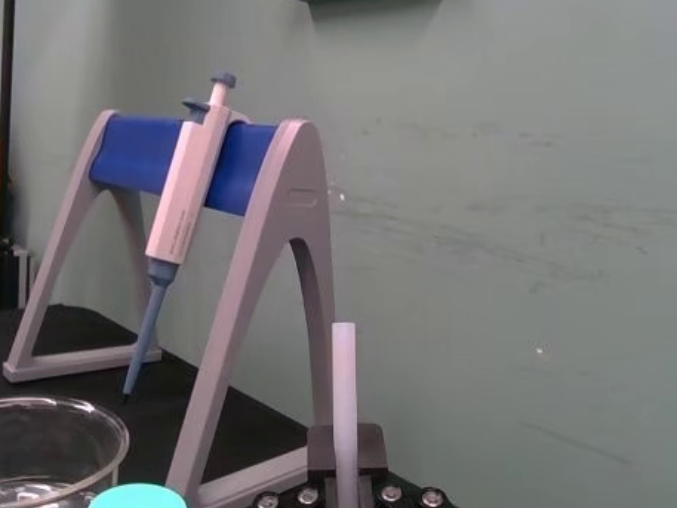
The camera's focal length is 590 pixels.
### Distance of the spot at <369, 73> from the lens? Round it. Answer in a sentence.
The range from the camera to the spot at <369, 73> is 82 cm.

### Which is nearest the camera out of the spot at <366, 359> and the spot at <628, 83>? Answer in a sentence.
Checking the spot at <366, 359> against the spot at <628, 83>, the one with less depth is the spot at <628, 83>.

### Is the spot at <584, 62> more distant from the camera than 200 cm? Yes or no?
No

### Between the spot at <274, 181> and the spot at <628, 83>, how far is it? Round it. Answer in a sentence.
The spot at <628, 83> and the spot at <274, 181> sit about 42 cm from each other.

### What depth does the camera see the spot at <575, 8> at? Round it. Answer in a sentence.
Seen from the camera, the spot at <575, 8> lies at a depth of 63 cm.

